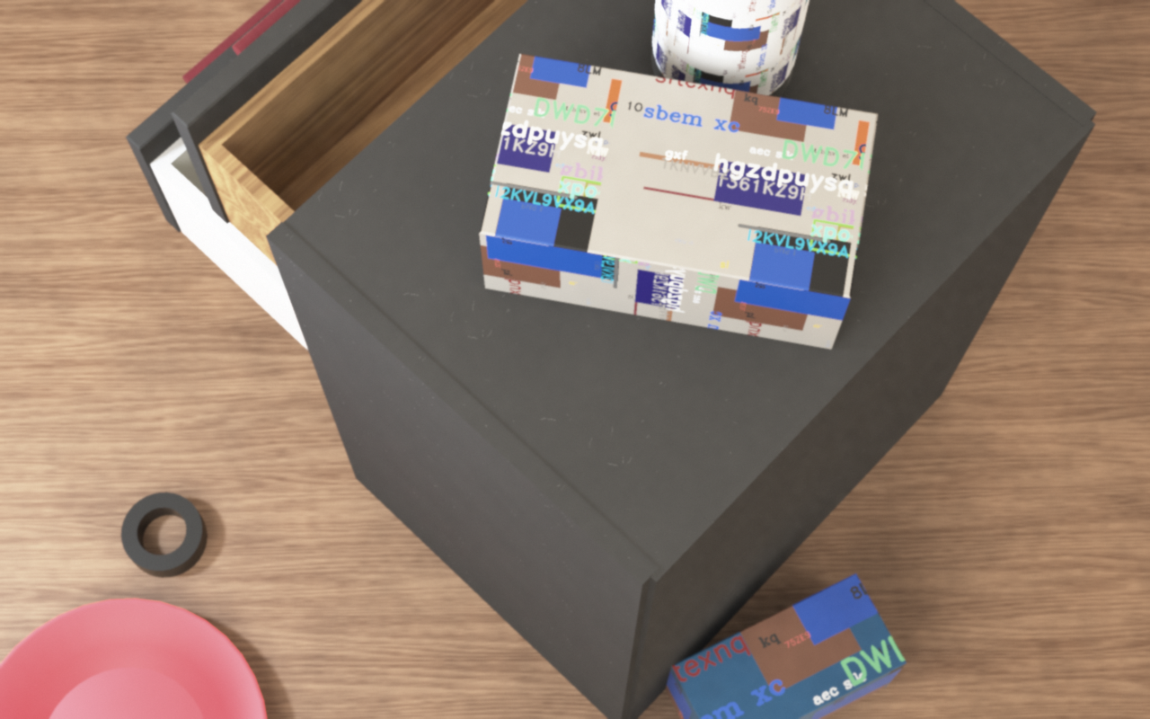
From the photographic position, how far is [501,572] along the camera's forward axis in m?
1.095

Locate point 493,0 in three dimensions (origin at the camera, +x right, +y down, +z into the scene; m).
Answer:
(-0.046, -0.204, 1.073)

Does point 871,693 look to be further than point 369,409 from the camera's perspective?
Yes

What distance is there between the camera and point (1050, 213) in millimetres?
1329

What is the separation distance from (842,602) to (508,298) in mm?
378

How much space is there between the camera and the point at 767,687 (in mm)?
1131

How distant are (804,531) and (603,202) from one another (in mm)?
440

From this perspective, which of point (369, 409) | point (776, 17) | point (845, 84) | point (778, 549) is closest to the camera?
point (776, 17)

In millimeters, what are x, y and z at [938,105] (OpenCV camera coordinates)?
(176, -123, 911)

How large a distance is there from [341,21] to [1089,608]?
62.5 centimetres

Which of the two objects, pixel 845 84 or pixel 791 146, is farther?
pixel 845 84

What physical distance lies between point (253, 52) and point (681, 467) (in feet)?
0.987

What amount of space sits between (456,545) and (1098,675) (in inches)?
16.75

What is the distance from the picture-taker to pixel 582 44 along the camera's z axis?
3.025ft

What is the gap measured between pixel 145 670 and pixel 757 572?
15.68 inches

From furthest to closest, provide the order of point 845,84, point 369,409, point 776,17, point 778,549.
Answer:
point 778,549 > point 369,409 > point 845,84 > point 776,17

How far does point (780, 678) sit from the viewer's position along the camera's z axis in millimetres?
1133

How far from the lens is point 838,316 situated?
0.830 metres

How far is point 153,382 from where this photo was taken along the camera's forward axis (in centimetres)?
128.4

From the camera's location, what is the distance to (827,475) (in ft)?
3.534

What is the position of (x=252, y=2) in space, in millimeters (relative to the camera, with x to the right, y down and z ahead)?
(-237, -262, 1386)

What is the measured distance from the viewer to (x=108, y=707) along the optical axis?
1.204 metres

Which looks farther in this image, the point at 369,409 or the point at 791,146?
the point at 369,409
